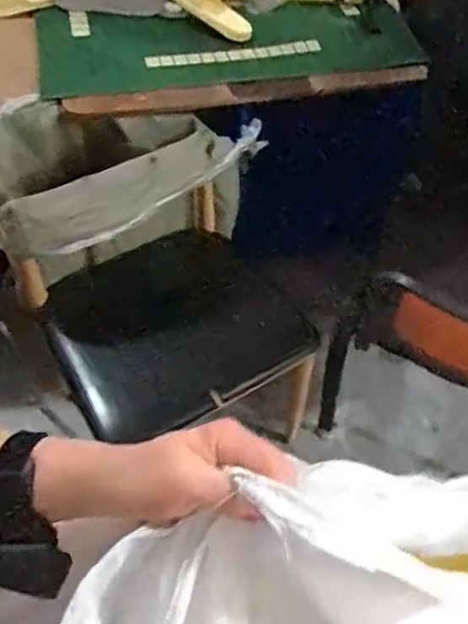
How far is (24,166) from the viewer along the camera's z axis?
150.3cm

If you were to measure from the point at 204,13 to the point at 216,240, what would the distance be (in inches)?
23.62

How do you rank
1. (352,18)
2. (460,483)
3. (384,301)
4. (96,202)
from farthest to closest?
(352,18) → (384,301) → (96,202) → (460,483)

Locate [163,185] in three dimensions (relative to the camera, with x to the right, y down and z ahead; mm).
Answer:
(-139, -251, 1295)

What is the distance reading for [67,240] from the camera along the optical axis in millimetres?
1270

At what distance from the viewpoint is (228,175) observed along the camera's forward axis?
150.4cm

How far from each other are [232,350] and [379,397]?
21.99 inches

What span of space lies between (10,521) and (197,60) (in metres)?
1.385

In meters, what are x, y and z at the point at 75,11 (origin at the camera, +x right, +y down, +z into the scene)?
(-0.403, -0.765, 1.660)

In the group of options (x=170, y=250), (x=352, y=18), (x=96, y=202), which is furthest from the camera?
(x=352, y=18)

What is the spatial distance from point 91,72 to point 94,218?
67.5cm

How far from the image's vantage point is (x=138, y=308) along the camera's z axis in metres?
1.598

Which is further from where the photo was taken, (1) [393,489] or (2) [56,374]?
(2) [56,374]

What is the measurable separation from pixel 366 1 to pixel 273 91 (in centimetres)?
47.9

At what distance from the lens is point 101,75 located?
1767 mm

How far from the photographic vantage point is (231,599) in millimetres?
433

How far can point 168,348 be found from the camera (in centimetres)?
159.8

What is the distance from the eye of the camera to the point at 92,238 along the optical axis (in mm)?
1271

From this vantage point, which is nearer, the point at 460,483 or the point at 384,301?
the point at 460,483

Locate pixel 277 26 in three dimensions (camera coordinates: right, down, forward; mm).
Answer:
(119, -777, 1762)

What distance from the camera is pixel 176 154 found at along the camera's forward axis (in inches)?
51.81

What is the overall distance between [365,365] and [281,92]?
0.804 meters
